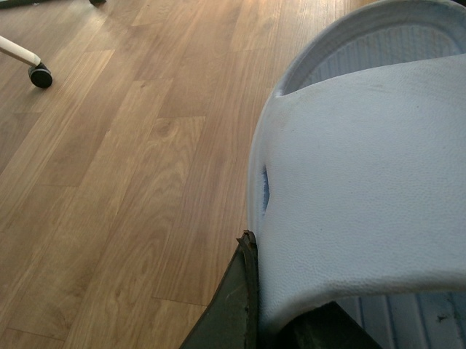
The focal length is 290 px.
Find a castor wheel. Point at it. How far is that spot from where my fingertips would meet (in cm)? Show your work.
Where the fingertips would meet: pixel (257, 239), depth: about 10.2 cm
Castor wheel: pixel (39, 74), depth: about 84.3 cm
Forward = object depth - fingertip depth = 84.3 - 10.2 = 74.1 cm
Right of the fingertips: about -57.4 cm
Down from the fingertips: about -32.5 cm
Distance = sqrt(forward^2 + right^2 + down^2) = sqrt(74.1^2 + (-57.4)^2 + (-32.5)^2) = 99.2 cm
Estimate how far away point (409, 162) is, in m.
0.06
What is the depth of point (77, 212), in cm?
55.4
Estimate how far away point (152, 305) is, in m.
0.42
